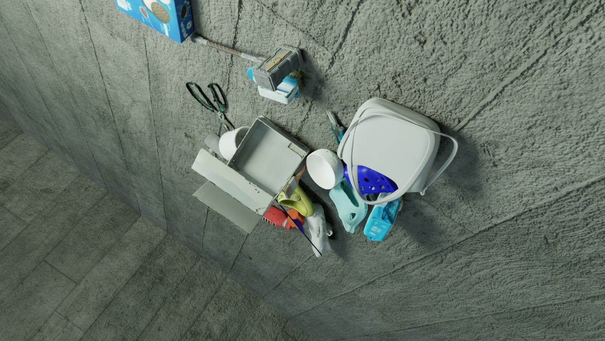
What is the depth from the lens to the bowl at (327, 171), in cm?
111.2
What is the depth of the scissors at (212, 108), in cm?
126.3
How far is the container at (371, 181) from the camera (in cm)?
99.5
